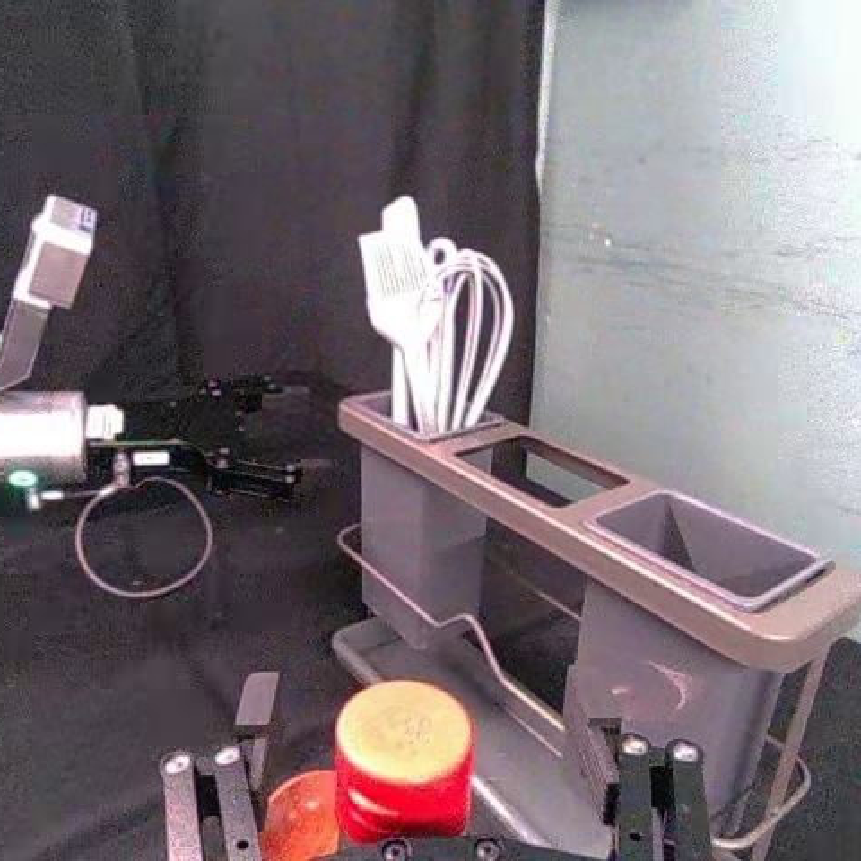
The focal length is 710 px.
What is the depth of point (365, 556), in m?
0.393
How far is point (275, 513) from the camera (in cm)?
58.6
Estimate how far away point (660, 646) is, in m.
0.235
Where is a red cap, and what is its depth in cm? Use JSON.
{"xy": [408, 763], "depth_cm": 14.0}
